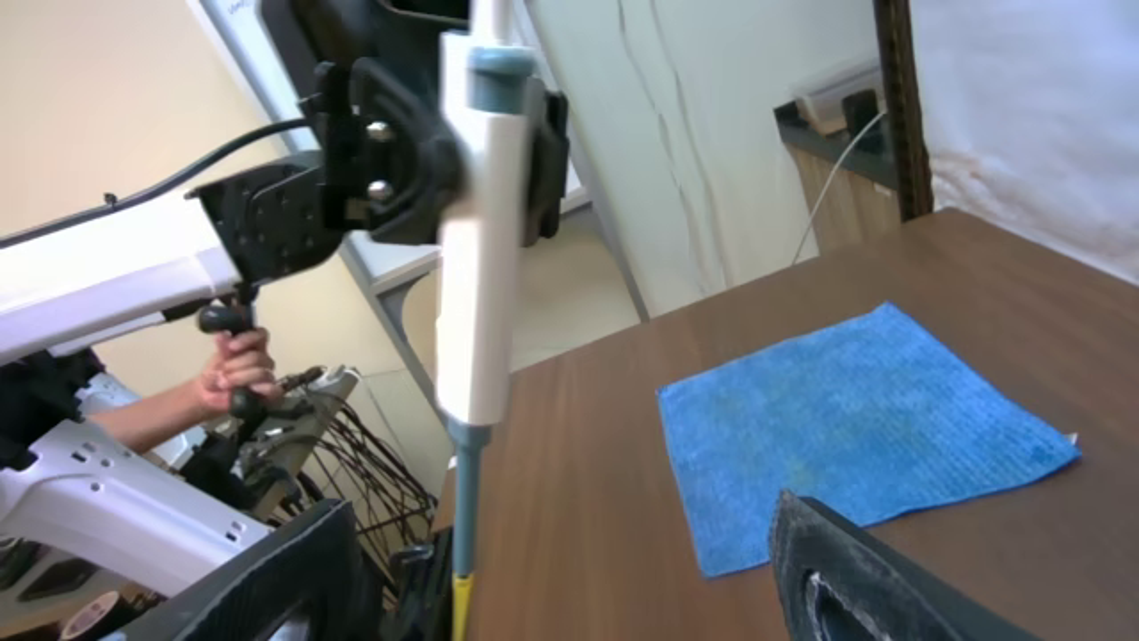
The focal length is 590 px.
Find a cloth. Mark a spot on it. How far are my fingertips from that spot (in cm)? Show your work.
Where the fingertips would meet: at (567, 504), depth: about 9.9 cm
Cloth: at (848, 417), depth: about 58.2 cm
Forward = object depth - fingertip depth = 58.2 - 9.9 = 48.3 cm
Right of the fingertips: about 28.2 cm
Down from the fingertips: about 6.2 cm
Total distance = sqrt(forward^2 + right^2 + down^2) = sqrt(48.3^2 + 28.2^2 + 6.2^2) = 56.3 cm
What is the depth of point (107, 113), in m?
1.360
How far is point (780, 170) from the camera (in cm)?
164.6
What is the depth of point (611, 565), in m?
0.552
